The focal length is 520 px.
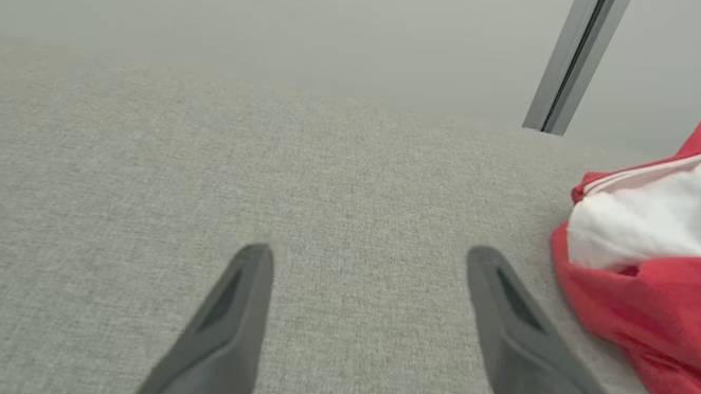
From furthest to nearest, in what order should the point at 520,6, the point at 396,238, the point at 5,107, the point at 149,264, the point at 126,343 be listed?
the point at 520,6, the point at 5,107, the point at 396,238, the point at 149,264, the point at 126,343

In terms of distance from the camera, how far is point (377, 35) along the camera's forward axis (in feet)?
2.235

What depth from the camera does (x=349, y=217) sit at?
0.257 m

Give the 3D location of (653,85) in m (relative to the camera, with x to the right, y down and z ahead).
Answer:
(0.410, -0.152, 0.681)

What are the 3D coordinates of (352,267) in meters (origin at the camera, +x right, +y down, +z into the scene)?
(0.001, 0.031, 0.226)

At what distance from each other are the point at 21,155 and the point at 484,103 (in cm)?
58.1

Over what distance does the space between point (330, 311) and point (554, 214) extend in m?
0.157

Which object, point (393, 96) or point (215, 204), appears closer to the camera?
point (215, 204)

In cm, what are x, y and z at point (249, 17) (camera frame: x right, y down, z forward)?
(-12.7, -22.8, 68.6)

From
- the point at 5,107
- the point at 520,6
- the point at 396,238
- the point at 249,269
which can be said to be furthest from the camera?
the point at 520,6

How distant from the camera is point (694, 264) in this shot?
0.176m

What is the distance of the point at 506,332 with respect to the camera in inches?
3.01

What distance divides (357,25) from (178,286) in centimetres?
54.3

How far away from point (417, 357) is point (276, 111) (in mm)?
208

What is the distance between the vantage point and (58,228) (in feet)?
0.727

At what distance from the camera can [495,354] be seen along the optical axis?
80mm

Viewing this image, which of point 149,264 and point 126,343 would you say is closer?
point 126,343

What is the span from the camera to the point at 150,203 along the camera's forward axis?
0.797 ft

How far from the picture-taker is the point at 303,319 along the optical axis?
19.9 cm

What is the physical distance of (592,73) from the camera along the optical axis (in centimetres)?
68.4

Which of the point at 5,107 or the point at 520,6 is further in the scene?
the point at 520,6

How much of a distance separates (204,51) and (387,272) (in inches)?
22.55

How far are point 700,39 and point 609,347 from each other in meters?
0.613
